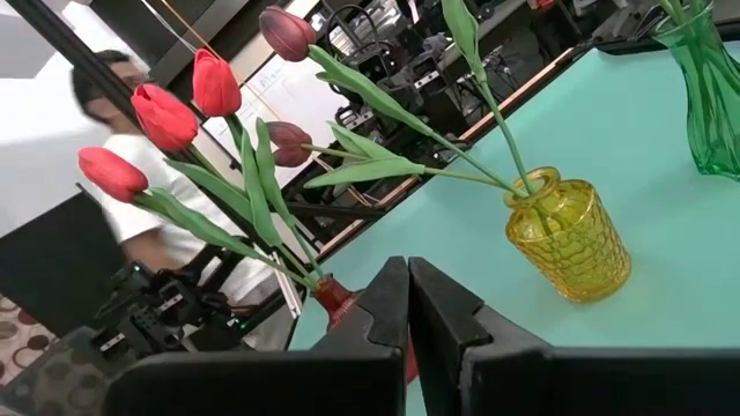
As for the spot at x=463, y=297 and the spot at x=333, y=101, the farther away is the spot at x=333, y=101.
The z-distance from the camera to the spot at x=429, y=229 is 58.8 cm.
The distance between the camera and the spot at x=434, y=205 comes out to 65.0 cm.
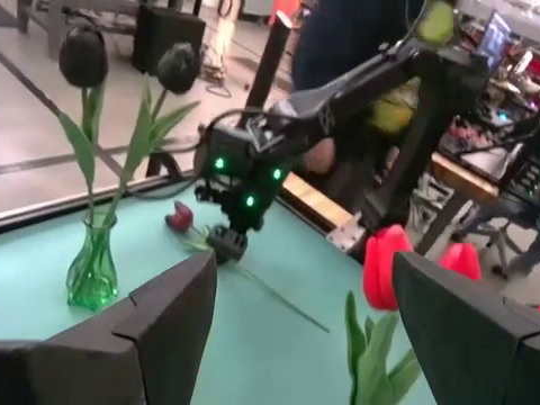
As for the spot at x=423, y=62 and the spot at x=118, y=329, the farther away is the spot at x=423, y=62.
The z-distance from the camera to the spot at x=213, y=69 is 407.7 cm.
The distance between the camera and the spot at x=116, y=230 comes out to 59.3 cm.
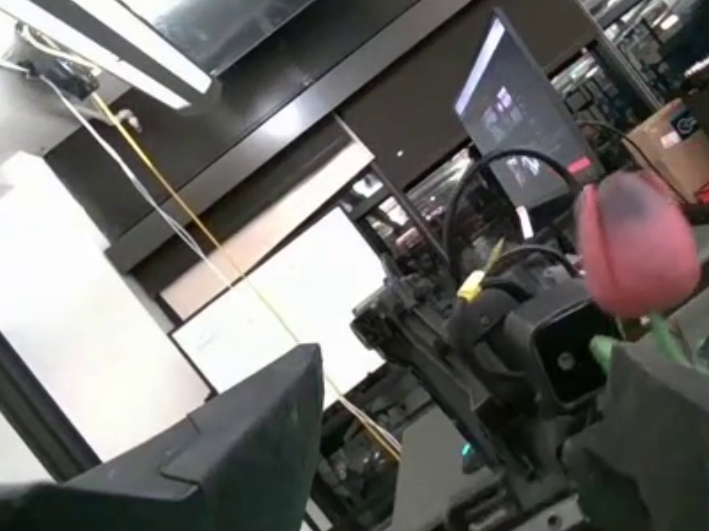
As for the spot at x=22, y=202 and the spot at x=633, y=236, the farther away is the spot at x=22, y=202.
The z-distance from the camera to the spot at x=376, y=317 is 55.2 cm.
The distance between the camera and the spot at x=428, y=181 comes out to 355.0 cm.
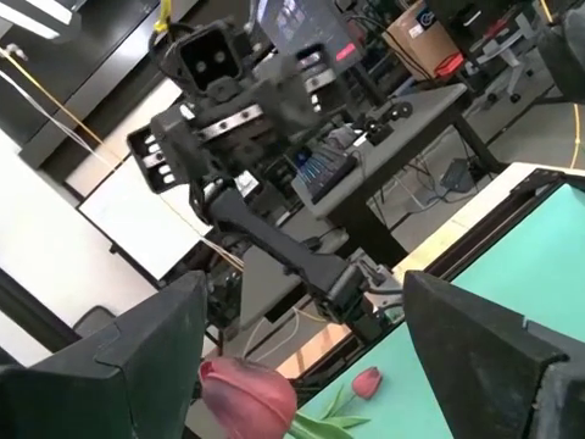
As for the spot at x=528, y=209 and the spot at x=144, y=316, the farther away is the spot at x=528, y=209.
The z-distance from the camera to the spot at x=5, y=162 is 310.0 cm.
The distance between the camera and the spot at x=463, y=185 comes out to 263.4 cm.
